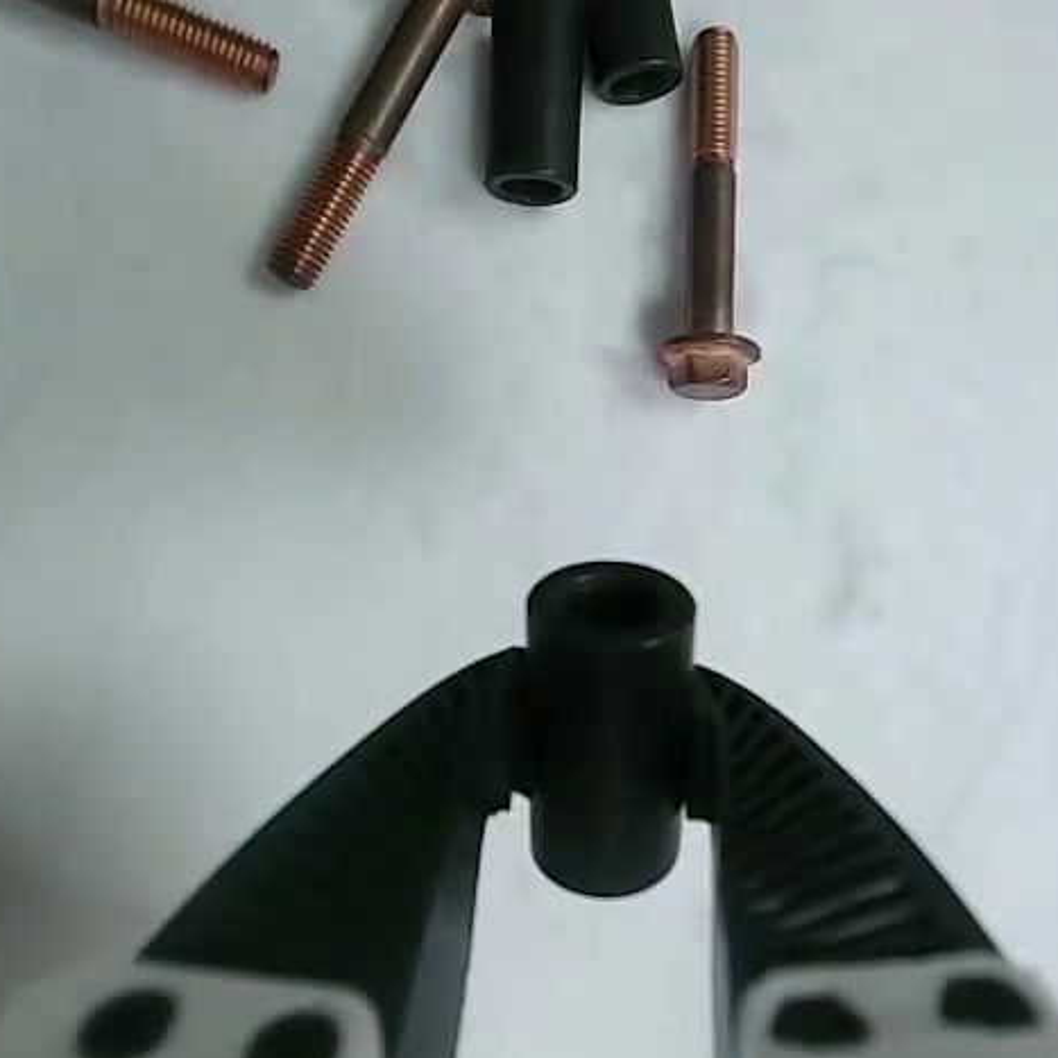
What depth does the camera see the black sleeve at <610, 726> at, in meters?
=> 0.120m.
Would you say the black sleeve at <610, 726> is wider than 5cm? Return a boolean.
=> False
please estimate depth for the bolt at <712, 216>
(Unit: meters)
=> 0.204m.
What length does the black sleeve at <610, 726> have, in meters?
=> 0.043m.
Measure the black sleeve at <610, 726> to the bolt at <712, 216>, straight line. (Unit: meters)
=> 0.123m.
